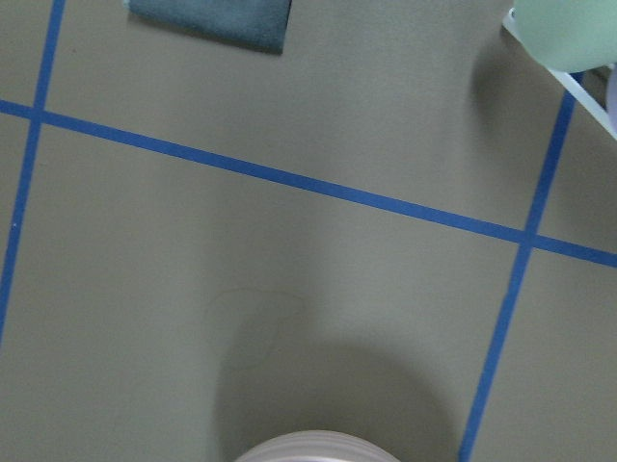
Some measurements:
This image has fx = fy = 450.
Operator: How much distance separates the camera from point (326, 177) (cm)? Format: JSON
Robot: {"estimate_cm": 34.4}
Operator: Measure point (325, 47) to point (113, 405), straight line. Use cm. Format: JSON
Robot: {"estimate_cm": 33.9}
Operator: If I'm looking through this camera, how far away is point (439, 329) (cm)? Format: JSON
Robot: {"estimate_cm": 34.6}
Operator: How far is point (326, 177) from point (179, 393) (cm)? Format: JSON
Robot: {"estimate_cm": 21.4}
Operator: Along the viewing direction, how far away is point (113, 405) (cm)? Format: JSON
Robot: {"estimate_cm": 37.5}
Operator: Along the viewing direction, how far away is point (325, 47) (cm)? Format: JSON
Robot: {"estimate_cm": 33.6}
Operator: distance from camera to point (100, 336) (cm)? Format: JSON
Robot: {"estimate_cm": 37.0}
